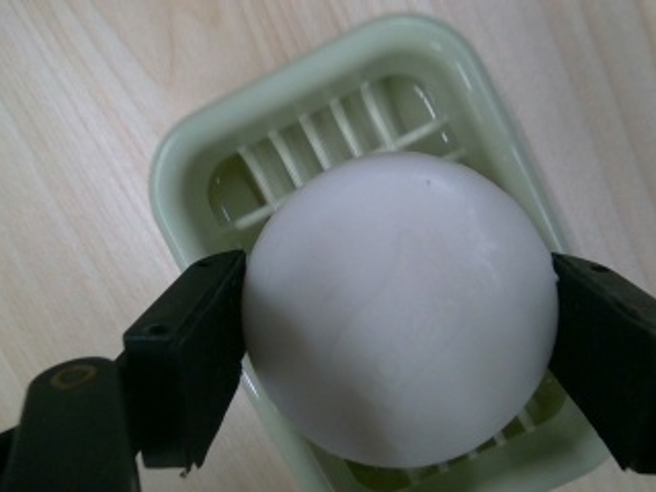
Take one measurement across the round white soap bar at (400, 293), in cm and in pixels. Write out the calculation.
Actual size ≈ 5.2 cm
Endpoints: (400, 154), (400, 466)
Size in the image = 466 - 154 = 312 px
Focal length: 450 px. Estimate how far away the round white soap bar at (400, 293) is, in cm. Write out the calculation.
Depth = focal length × actual size / size in the image = 450 × 5.2 / 312 = 7.5 cm
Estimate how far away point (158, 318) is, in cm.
7.0
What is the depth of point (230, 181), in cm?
12.9
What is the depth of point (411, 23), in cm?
10.0
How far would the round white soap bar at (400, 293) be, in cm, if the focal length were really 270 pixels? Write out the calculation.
Depth = focal length × actual size / size in the image = 270 × 5.2 / 312 = 4.5 cm
